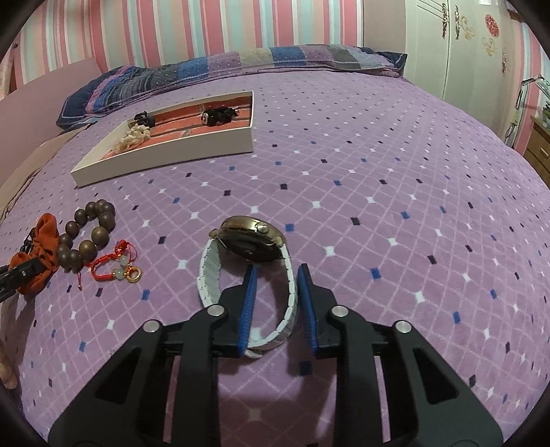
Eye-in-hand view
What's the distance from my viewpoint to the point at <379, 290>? 11.8 cm
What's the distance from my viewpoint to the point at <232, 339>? 6.5 cm
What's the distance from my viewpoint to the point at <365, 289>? 12.1 cm
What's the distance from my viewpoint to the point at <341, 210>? 17.4 cm
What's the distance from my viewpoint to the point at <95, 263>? 13.6 cm
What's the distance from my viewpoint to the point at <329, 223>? 16.3 cm
